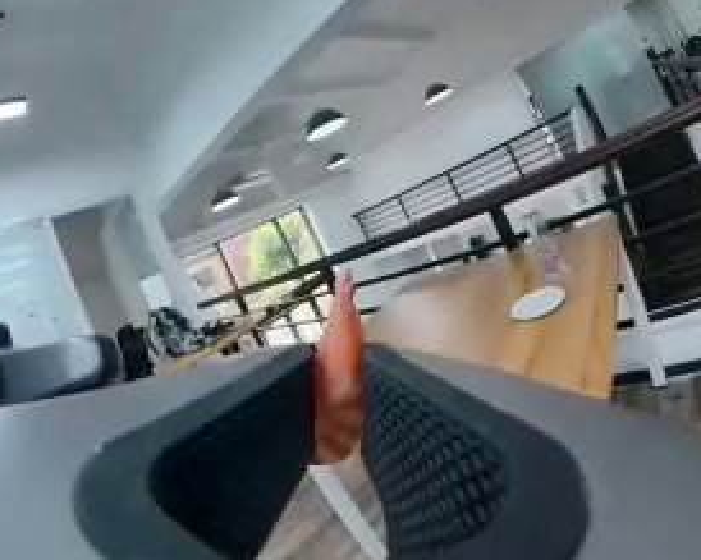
The camera is separated from the surface at (83,85) by 2.9 m.
The direct distance between the small white plate at pixel (541,305) and the wooden table at pixel (466,318) works out to 0.3 m.
Of the small white plate at pixel (541,305) and the wooden table at pixel (466,318), the one with the larger depth is the wooden table.
The front-to-back separation from the surface at (405,303) back to the surface at (338,216) is 6.7 m.
The Euclidean distance from the surface at (83,85) to the surface at (518,280) measures 3.9 m.
Of the two, the surface at (90,241) and the surface at (518,280), the farther is the surface at (90,241).
